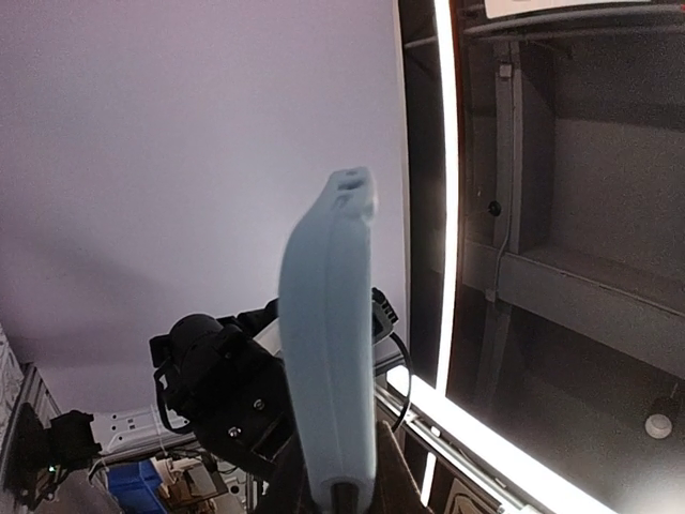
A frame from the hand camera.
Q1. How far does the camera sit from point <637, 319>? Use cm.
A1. I'd estimate 149.0 cm.

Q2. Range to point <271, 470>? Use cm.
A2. Roughly 16.1 cm from the viewpoint.

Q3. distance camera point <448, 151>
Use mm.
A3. About 2054 mm from the camera.

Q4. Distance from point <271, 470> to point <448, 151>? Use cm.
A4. 213.6 cm

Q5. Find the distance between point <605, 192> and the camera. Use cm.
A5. Roughly 197.2 cm from the viewpoint.

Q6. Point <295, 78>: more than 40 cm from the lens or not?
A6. Yes

